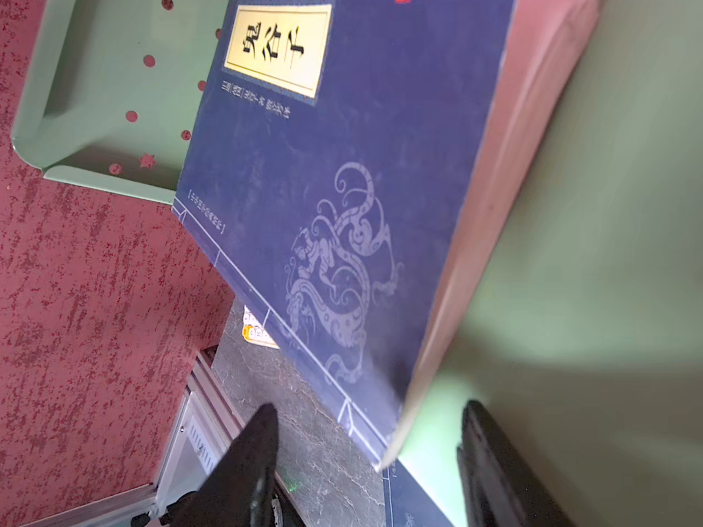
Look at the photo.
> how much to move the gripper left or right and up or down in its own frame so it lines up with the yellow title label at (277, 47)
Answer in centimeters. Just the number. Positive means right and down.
[-4.0, -7.9]
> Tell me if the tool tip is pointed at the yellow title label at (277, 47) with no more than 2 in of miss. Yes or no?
no
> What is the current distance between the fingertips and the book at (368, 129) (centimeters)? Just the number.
8.0
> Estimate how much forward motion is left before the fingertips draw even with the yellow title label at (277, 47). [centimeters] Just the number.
11.6
